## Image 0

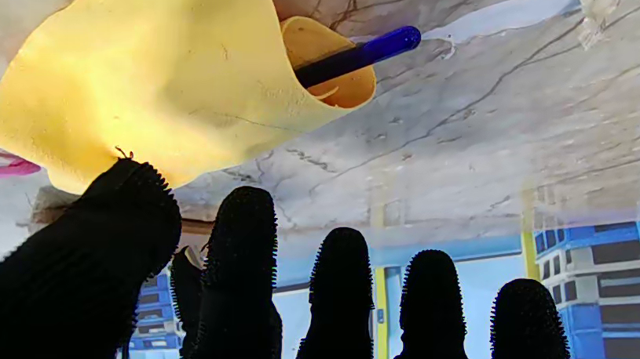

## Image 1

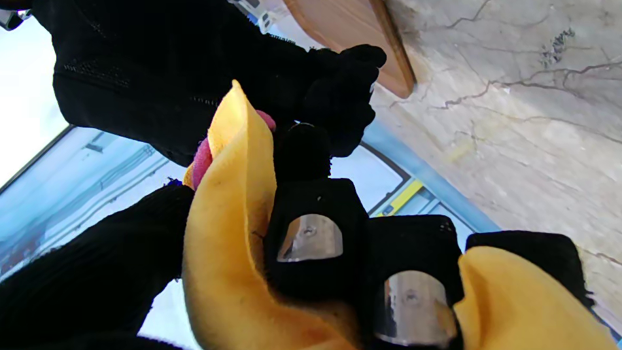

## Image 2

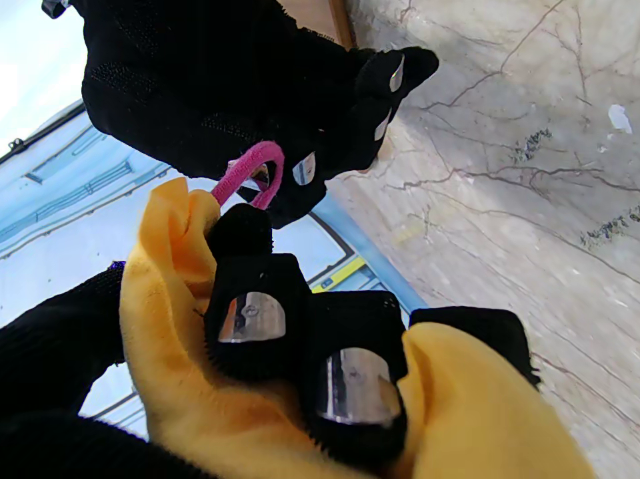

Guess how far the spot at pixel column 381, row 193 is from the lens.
The spot at pixel column 381, row 193 sits about 434 mm away.

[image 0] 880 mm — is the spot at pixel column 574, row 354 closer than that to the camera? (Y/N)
Y

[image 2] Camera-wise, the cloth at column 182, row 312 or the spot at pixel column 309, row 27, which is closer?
The cloth at column 182, row 312 sits closer.

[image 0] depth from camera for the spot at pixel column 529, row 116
Maybe 176 mm.

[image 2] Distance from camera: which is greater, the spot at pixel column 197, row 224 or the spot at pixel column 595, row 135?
The spot at pixel column 595, row 135 is the farther one.

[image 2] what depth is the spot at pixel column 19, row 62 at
Close to 934 mm.

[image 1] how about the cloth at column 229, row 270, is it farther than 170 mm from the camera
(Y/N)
N

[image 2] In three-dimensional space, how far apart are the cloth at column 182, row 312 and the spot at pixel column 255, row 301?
Around 16 mm.

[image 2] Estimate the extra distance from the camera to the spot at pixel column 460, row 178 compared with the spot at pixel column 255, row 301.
About 198 mm.

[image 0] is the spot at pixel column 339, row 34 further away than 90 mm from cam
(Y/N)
Y

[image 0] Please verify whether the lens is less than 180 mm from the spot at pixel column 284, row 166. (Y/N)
N

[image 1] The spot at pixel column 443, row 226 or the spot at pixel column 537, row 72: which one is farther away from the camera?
The spot at pixel column 537, row 72, by depth.

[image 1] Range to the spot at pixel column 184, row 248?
Its depth is about 77 mm.

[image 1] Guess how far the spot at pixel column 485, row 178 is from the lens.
It's 388 mm away.

